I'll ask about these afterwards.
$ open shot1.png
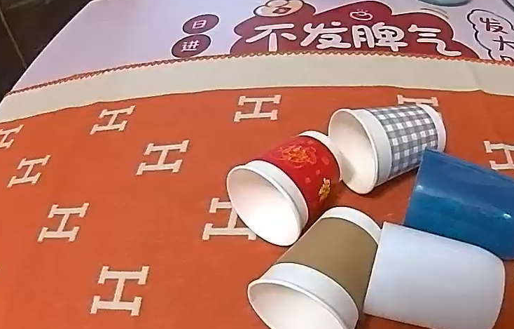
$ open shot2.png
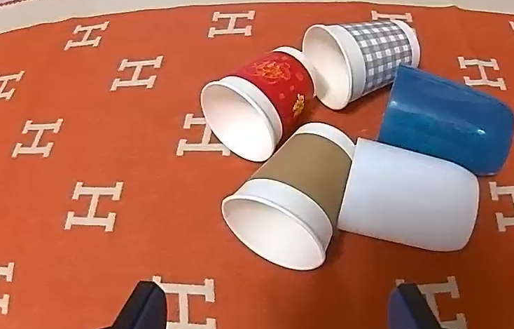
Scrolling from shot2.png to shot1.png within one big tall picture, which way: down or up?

up

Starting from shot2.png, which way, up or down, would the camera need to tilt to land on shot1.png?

up

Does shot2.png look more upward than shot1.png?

no

